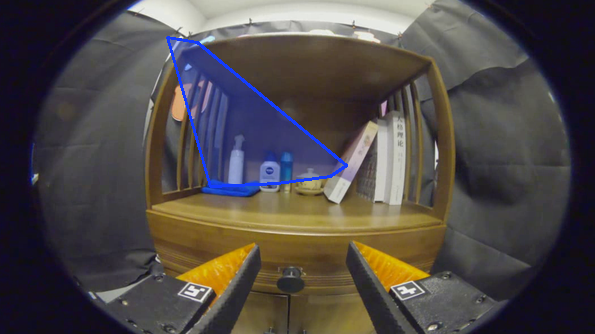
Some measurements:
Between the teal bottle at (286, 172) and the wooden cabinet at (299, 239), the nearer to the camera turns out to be the wooden cabinet.
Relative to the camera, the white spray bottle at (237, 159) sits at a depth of 55.7 cm.
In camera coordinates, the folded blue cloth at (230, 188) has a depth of 45.6 cm.
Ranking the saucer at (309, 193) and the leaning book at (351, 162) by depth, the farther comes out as the saucer.
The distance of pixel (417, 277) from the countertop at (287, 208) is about 30.9 cm.
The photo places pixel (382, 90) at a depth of 47.3 cm.
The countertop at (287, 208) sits 36.3 cm from the camera.
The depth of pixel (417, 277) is 6.8 cm.
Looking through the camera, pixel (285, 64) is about 38.2 cm away.
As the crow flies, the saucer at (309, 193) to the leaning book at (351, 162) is 16.6 cm.
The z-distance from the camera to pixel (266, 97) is 60.6 cm.
